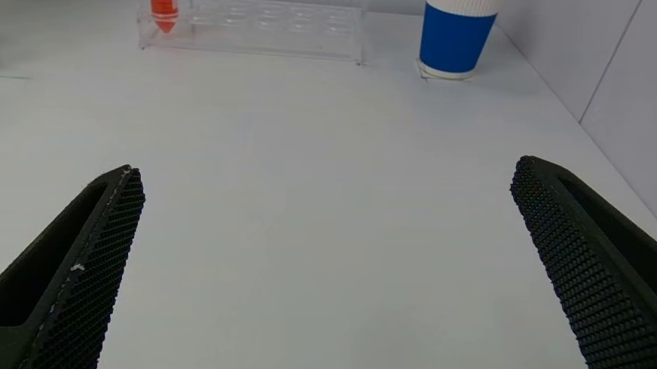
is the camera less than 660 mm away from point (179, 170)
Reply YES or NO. YES
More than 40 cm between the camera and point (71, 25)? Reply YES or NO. YES
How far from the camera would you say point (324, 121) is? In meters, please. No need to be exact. 0.43 m
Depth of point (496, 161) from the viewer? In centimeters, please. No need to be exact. 40 cm
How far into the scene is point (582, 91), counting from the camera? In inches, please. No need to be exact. 19 in
